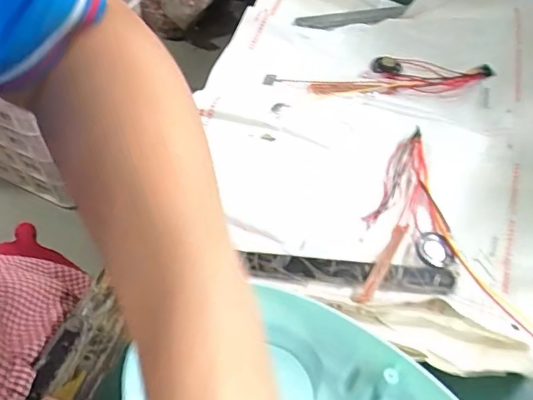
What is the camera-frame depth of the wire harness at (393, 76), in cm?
45.9
